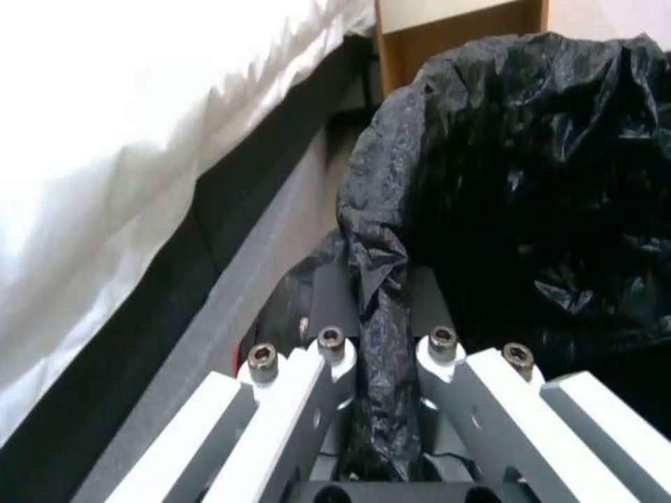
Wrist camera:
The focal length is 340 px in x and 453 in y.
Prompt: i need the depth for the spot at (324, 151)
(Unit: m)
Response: Around 1.051 metres

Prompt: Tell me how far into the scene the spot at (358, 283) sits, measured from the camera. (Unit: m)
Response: Around 0.110 metres

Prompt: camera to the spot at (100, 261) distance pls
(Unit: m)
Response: Around 0.247 metres

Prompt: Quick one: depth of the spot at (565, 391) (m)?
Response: Around 0.075 metres

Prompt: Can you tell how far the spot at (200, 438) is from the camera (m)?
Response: Around 0.070 metres

